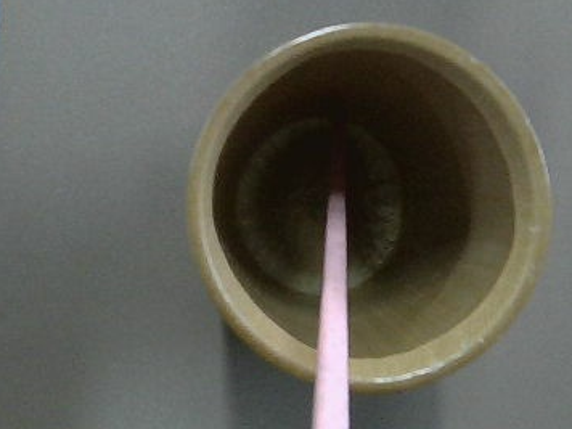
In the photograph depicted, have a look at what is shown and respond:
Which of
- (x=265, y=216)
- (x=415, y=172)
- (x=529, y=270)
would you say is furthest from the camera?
(x=265, y=216)

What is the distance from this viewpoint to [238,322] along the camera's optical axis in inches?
6.54

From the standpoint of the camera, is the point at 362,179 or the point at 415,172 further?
the point at 362,179

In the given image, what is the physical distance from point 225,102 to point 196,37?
0.445ft

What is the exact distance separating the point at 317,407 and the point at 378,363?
2.8 cm

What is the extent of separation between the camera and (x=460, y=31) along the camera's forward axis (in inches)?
11.81

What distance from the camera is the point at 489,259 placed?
18.5cm

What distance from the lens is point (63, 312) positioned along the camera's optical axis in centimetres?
29.3

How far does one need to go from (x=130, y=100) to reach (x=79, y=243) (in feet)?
0.197

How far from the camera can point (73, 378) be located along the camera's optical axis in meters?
0.294

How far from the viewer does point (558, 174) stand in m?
0.303

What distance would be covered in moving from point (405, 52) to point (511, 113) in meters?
0.028

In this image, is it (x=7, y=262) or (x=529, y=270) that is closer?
(x=529, y=270)

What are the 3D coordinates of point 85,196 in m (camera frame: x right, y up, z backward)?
(-0.079, 0.007, -0.293)

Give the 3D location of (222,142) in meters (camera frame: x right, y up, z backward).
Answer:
(-0.014, 0.016, -0.169)

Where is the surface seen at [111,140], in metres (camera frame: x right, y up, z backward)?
(-0.069, 0.029, -0.293)

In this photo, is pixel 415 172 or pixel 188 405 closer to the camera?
pixel 415 172

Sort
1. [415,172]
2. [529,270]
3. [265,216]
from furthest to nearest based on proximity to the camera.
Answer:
[265,216] > [415,172] > [529,270]

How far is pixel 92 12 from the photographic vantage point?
0.292m

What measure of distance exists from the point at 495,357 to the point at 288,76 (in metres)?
0.175

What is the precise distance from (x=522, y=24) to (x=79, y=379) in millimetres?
228

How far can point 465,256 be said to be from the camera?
20.5 cm

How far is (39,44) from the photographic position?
291 millimetres
